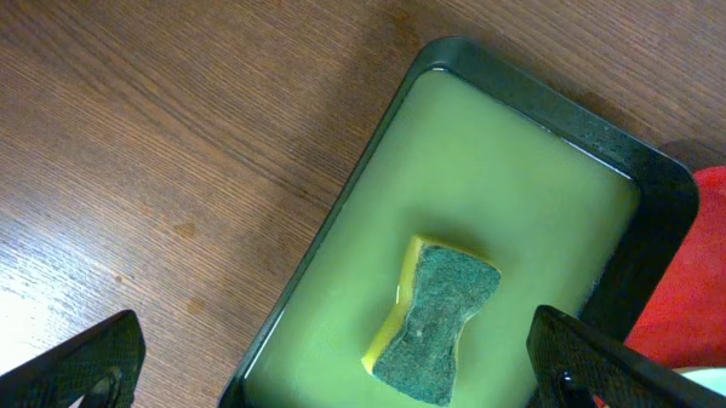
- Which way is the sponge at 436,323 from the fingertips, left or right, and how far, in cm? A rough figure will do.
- 6 centimetres to the right
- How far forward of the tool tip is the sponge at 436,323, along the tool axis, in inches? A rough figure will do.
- Approx. 4 inches
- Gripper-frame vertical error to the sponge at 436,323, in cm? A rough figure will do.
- 11 centimetres down
